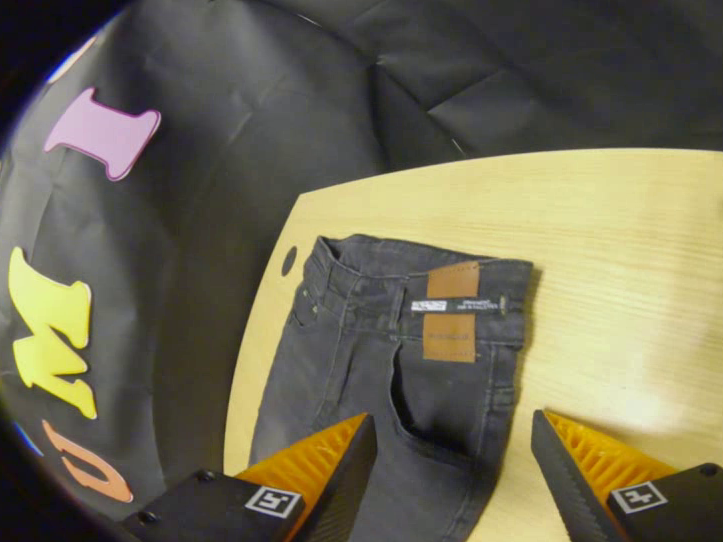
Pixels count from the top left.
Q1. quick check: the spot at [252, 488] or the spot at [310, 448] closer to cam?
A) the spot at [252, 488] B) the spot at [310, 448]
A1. A

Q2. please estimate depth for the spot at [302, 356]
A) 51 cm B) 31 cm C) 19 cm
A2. B

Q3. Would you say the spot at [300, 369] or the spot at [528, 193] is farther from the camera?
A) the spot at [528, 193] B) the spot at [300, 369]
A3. B

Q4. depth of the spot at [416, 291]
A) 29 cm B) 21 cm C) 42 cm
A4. B

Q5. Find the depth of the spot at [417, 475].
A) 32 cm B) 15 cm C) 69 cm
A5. B

